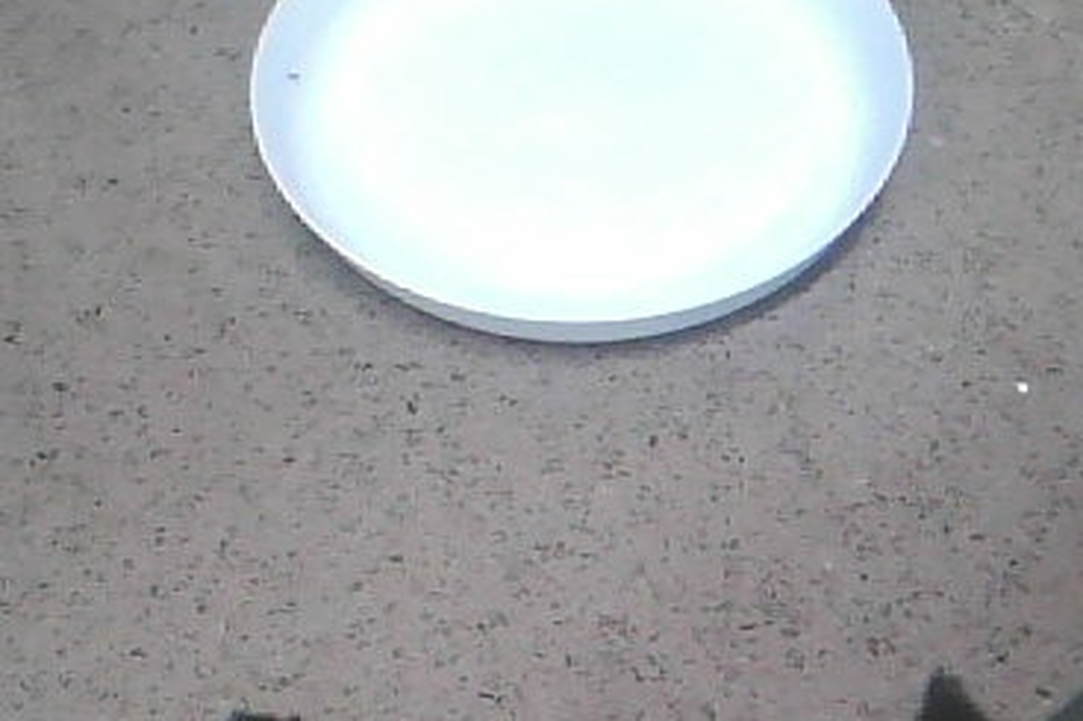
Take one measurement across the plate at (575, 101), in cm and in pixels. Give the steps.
Physical size ≈ 18.2 cm
Edges: (251, 101), (910, 101)
Apparent size = 910 − 251 = 659 px
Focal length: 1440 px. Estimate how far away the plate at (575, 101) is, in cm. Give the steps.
Depth = focal length × physical size / apparent size = 1440 × 18.2 / 659 = 39.8 cm
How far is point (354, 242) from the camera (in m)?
0.38
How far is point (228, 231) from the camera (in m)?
0.40
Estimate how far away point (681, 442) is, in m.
0.36
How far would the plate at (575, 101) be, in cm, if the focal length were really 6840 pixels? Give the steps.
Depth = focal length × physical size / apparent size = 6840 × 18.2 / 659 = 188.9 cm
